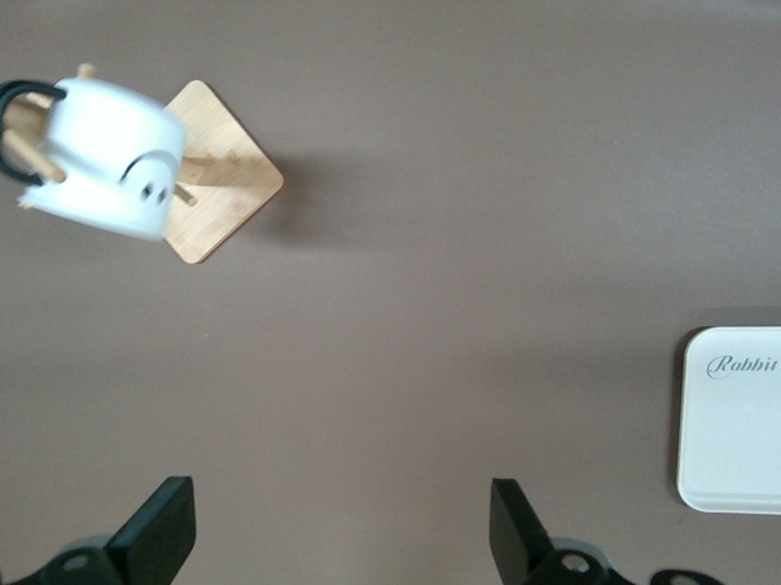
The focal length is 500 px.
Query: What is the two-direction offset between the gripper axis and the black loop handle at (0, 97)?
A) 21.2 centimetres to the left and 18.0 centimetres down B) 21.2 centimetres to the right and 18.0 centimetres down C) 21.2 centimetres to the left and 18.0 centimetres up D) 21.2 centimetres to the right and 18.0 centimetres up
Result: C
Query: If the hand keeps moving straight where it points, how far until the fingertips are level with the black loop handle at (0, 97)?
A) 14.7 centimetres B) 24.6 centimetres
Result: A
